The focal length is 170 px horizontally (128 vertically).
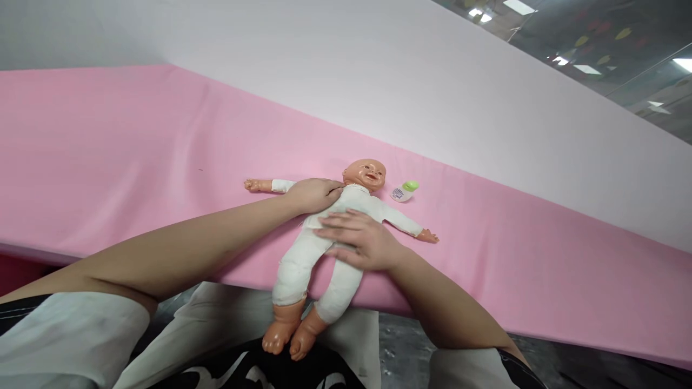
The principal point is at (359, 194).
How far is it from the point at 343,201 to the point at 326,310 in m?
0.242

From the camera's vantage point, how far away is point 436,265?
0.421 metres

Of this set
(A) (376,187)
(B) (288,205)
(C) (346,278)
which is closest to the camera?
(C) (346,278)

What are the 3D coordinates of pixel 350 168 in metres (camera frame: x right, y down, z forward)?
(-0.023, -0.092, 0.446)

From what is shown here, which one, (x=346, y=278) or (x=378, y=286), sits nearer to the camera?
(x=346, y=278)

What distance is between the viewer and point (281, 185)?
388 mm

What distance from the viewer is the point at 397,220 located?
0.432m

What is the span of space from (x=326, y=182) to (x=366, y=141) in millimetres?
486

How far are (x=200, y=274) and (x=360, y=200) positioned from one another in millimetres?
298

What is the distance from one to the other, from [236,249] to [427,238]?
0.413 m

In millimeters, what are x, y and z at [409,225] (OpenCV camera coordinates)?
(129, 103, 431)

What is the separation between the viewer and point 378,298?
31.2 centimetres

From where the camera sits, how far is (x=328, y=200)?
0.354m

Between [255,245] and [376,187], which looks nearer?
[255,245]

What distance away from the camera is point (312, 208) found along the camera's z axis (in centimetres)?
33.5

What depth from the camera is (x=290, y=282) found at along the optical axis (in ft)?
0.792

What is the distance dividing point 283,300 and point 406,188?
0.406 m

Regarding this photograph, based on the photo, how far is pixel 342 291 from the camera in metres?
0.259

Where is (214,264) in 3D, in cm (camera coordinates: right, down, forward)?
(-20.2, 12.8, 23.5)

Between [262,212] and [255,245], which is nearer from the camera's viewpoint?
[262,212]

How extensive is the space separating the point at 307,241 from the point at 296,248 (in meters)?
0.022

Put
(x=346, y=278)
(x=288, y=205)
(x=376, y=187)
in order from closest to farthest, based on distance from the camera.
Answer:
(x=346, y=278)
(x=288, y=205)
(x=376, y=187)

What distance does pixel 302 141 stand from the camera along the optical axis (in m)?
0.580
